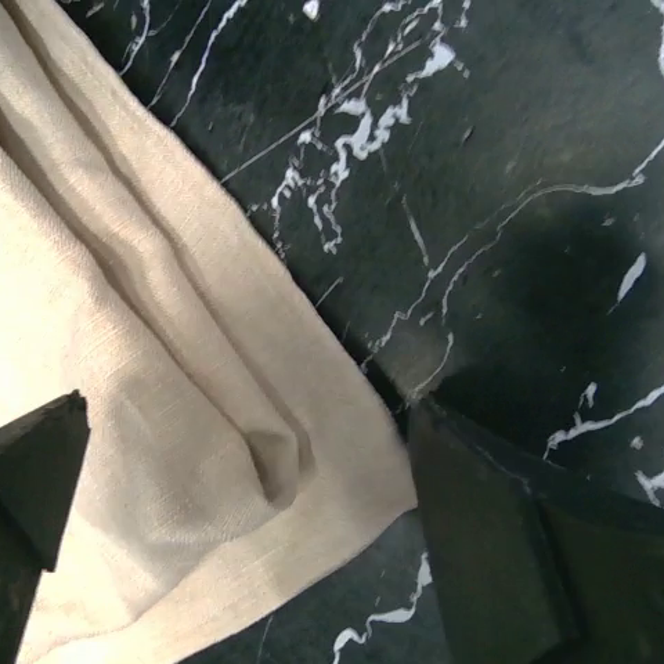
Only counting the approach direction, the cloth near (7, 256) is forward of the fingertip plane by 0.053 m.
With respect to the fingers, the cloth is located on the left.
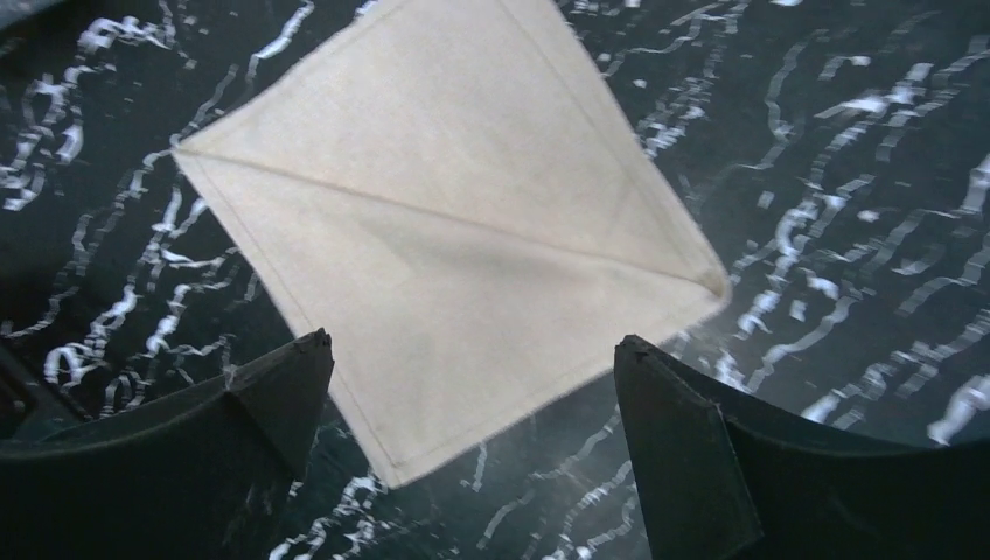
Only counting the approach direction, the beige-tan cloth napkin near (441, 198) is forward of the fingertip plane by 0.163 m.
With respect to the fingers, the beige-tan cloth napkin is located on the left.
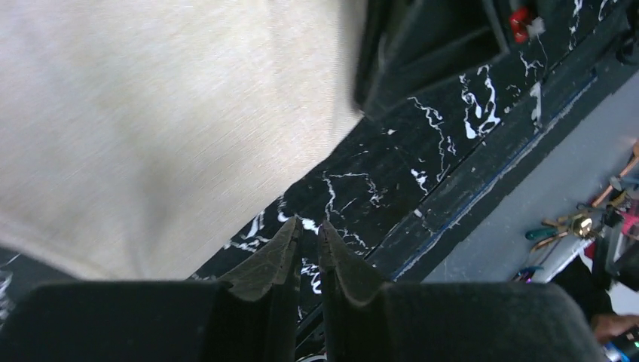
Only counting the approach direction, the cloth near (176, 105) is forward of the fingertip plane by 0.058 m.
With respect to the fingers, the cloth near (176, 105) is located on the left.
